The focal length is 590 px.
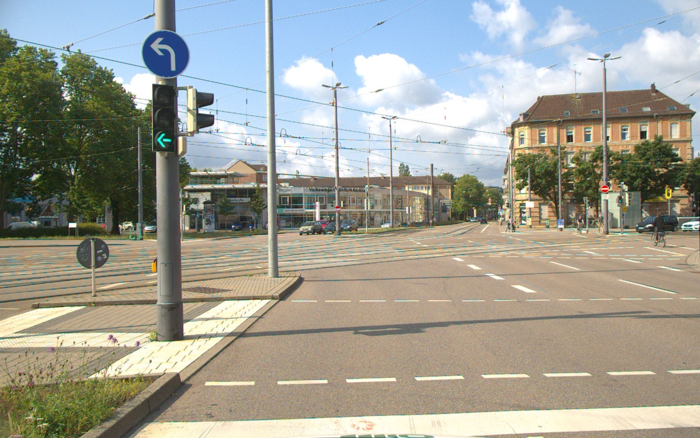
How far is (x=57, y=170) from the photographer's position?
6272 centimetres

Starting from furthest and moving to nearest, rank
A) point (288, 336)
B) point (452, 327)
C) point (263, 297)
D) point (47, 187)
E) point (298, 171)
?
point (47, 187) → point (298, 171) → point (263, 297) → point (452, 327) → point (288, 336)

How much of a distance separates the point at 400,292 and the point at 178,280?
6.25m

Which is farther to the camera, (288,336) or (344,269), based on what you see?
(344,269)

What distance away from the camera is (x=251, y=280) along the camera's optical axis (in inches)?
565

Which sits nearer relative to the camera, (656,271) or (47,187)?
(656,271)

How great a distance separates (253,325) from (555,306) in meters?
5.82

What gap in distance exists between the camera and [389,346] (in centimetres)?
746

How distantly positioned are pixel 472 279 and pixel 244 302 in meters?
7.47

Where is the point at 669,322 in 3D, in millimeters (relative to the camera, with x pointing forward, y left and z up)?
(9394, -5016, -1620)

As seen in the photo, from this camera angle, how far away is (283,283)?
13657 mm

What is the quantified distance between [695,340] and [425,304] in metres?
4.67

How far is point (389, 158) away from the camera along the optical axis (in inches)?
3092

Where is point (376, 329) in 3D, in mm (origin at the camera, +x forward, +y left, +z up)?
(8586, -306, -1586)

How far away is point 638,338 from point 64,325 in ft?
28.1

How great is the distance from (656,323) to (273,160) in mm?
9637

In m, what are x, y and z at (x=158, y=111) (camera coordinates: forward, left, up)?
(77.88, 26.16, 13.13)

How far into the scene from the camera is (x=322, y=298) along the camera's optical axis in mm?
12033

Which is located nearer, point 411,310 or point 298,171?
point 411,310

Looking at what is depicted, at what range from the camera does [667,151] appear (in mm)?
78355

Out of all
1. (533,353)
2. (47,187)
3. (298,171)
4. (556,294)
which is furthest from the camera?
(47,187)

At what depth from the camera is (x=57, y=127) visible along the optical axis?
57311mm

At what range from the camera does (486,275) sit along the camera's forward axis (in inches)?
679
